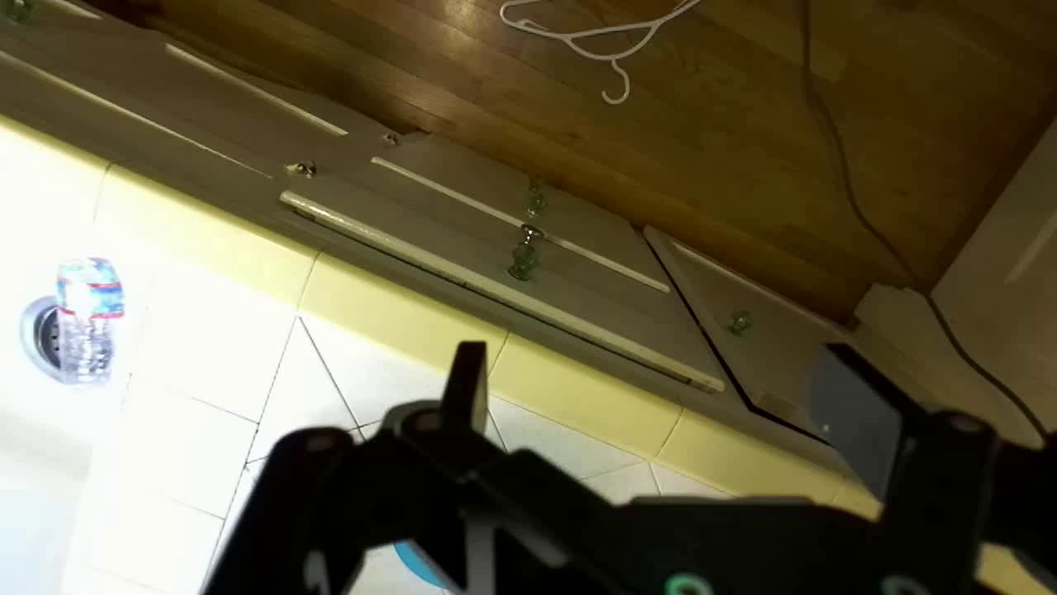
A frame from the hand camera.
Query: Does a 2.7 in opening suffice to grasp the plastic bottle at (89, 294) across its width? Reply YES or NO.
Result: YES.
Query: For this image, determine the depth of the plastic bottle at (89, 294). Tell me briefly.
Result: The plastic bottle at (89, 294) sits 470 mm from the camera.
